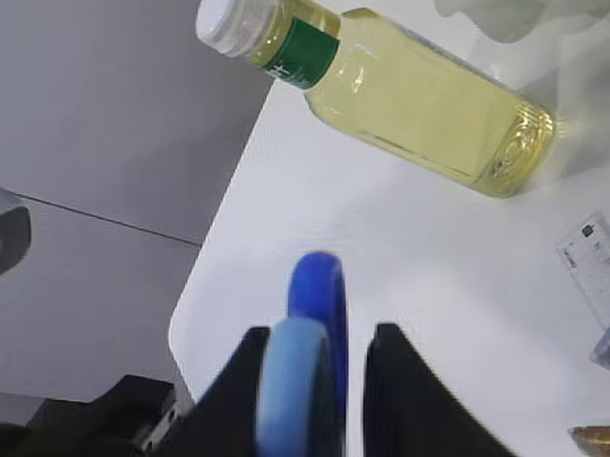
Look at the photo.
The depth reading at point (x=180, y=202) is one thousand ninety-four millimetres.
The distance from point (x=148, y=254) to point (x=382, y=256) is seven hundred thirty millimetres.
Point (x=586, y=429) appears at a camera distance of two hundred ninety-nine millimetres.
